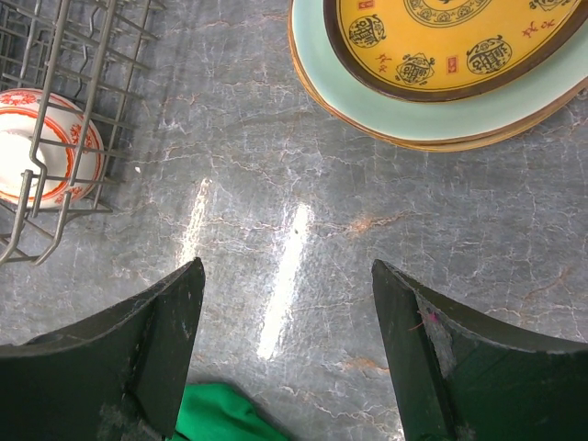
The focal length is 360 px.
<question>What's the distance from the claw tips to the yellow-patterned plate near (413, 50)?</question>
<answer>Around 0.166 m.</answer>
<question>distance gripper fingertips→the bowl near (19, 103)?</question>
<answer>Around 0.312 m.</answer>
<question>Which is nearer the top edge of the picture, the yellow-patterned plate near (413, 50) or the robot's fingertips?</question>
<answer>The yellow-patterned plate near (413, 50).</answer>
